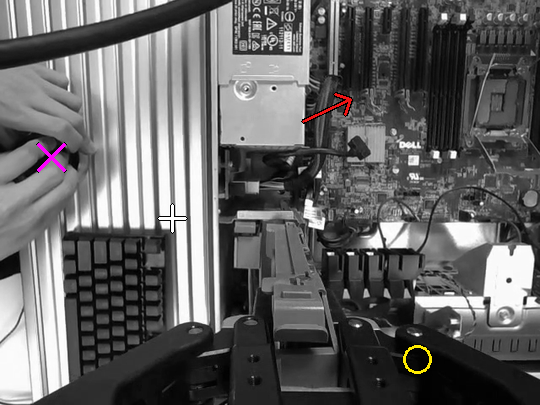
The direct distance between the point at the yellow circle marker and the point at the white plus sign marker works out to 15 inches.
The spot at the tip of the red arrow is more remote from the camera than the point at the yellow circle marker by 11 inches.
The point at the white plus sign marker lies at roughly 17 inches from the camera.
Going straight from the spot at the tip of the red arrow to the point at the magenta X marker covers 13 inches.
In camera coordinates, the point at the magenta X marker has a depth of 14 inches.
